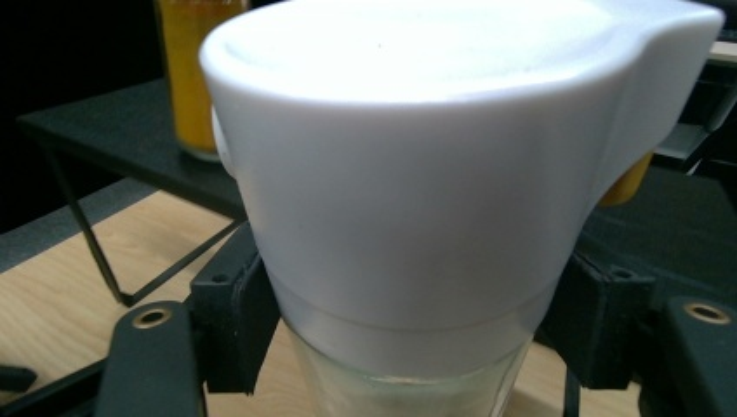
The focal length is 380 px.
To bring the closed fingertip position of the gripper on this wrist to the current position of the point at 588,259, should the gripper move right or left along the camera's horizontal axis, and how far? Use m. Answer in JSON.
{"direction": "right", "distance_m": 0.034}

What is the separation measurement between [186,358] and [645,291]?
3.10 inches

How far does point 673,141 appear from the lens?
1493 mm

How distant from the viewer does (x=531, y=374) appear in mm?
336

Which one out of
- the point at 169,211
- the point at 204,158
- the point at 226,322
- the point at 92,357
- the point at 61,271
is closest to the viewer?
the point at 226,322

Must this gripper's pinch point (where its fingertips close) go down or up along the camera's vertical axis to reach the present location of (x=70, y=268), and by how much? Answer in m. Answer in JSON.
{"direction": "down", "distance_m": 0.061}

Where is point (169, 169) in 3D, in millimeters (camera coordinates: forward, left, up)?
(219, 115, 22)

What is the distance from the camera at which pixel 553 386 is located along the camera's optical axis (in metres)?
0.328

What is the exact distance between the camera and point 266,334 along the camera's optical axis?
80 mm

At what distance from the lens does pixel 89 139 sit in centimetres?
24.6

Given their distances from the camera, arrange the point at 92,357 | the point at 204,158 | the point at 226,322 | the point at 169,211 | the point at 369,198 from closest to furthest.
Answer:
the point at 369,198 < the point at 226,322 < the point at 204,158 < the point at 92,357 < the point at 169,211

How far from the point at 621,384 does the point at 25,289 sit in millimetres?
518

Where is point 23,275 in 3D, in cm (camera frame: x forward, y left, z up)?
(40.5, 37.1, -7.3)

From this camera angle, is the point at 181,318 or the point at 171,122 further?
the point at 171,122

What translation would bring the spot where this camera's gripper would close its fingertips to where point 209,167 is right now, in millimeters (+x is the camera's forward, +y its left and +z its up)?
(108, 101, 30)

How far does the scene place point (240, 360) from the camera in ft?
0.231

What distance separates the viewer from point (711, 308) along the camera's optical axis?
64 mm

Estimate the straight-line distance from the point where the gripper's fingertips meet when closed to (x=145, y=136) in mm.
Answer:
219

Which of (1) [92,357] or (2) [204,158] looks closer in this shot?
(2) [204,158]

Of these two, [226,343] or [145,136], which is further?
[145,136]

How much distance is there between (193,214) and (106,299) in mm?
155

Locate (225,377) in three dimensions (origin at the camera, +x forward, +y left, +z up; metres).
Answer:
(0.071, 0.027, -0.032)

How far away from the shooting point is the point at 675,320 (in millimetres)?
61

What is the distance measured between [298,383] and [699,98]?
1.849 metres

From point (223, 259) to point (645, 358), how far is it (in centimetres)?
8.1

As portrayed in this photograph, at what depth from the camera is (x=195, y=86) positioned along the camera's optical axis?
20.6 cm
